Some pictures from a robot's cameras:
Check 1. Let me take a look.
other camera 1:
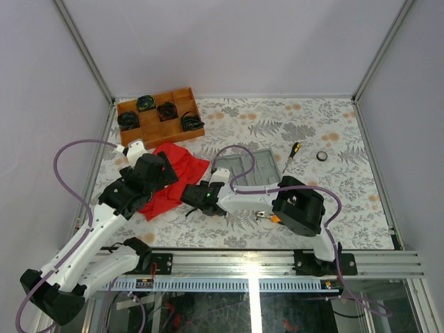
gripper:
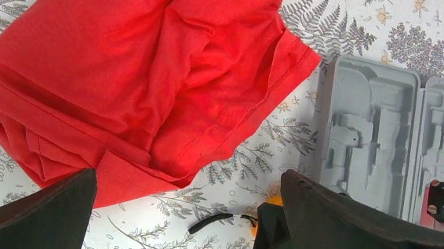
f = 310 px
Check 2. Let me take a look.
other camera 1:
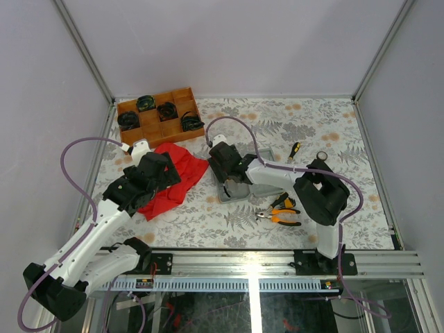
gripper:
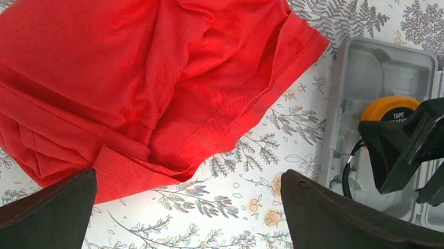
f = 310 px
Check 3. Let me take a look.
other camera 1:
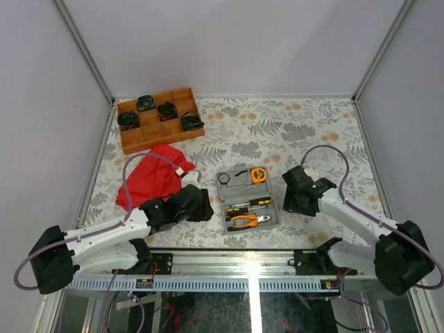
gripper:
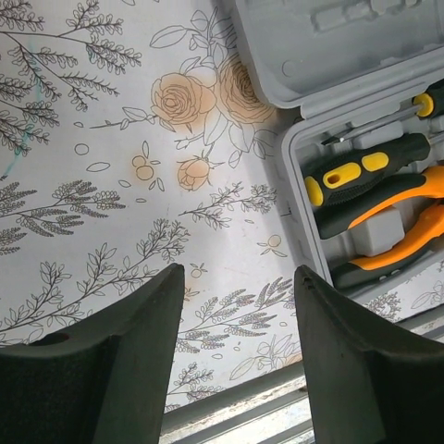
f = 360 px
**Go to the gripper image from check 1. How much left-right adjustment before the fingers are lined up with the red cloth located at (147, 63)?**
4.0 centimetres to the left.

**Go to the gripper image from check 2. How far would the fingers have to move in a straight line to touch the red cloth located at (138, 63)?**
15.3 centimetres.

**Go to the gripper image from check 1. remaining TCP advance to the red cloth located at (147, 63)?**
15.5 centimetres.

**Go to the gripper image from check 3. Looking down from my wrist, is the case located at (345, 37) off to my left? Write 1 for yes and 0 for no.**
0

